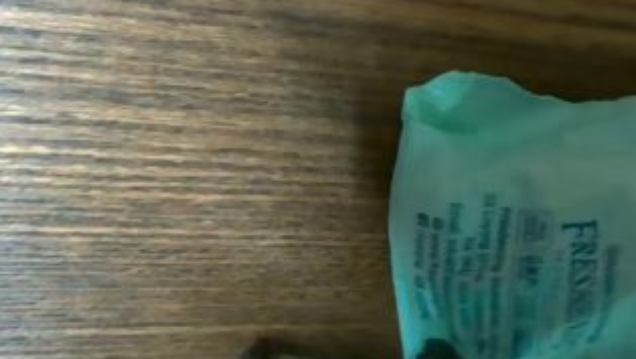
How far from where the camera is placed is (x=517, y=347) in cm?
9.2

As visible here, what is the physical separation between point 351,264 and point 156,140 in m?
0.03

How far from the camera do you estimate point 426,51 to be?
0.09m

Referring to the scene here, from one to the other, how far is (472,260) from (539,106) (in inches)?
0.96

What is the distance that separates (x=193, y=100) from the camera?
0.09 metres

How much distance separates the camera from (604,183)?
3.45 inches

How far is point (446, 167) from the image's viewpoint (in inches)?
3.48

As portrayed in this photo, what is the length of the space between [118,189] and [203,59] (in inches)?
0.79

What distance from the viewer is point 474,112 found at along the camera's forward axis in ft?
0.30

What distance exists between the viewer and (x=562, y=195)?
0.285ft

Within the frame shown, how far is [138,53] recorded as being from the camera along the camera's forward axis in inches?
3.23

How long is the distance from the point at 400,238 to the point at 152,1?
0.04 meters

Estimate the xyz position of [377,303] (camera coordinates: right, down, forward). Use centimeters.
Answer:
(0.9, 1.9, 10.1)

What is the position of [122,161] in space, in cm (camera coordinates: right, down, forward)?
(-2.5, -0.2, 8.6)

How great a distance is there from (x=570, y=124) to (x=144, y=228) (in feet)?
0.20

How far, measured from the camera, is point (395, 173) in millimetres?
91

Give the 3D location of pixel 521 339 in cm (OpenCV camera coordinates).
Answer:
(2.8, 2.2, 9.1)

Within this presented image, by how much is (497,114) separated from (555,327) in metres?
0.03
